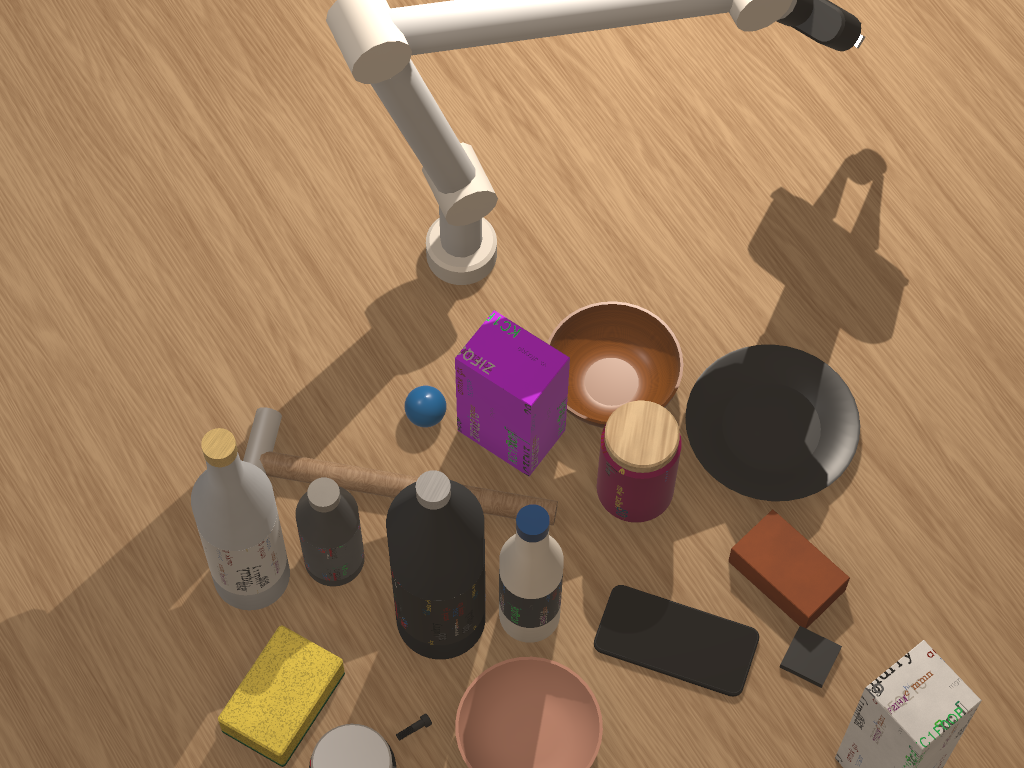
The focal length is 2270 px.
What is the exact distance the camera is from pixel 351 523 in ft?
7.049

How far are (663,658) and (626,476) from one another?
18.3cm

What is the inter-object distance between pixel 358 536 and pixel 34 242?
1.723 ft

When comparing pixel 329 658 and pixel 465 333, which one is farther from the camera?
pixel 465 333

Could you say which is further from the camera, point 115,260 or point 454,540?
point 115,260

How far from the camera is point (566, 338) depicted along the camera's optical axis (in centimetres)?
234.4

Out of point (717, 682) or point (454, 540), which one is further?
point (717, 682)

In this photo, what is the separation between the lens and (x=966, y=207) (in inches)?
96.39

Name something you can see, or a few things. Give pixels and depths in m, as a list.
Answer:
- plate [772, 422]: 2.325 m
- bolt [415, 727]: 2.169 m

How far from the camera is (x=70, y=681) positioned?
2198 millimetres

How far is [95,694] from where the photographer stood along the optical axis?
2.192 metres

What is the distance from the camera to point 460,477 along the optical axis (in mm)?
2299

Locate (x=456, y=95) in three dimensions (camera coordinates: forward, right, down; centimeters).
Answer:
(251.0, -6.1, -31.9)

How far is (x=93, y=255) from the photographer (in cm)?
241.5

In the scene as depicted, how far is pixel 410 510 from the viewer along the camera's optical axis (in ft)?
6.505

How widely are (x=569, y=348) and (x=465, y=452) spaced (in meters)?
0.155

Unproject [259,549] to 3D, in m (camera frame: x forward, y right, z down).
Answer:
(2.114, -0.235, 0.154)

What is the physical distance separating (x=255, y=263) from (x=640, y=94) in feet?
1.537
